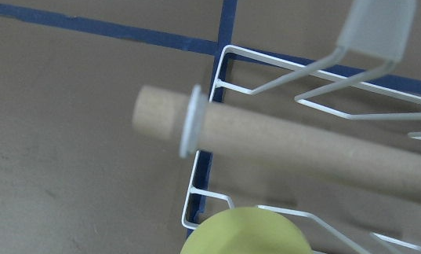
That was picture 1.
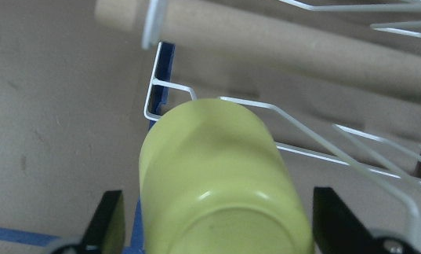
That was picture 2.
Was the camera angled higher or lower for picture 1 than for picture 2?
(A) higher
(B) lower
A
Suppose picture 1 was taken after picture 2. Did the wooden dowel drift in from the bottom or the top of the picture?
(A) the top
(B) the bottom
A
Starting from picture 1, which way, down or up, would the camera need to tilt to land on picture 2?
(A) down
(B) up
A
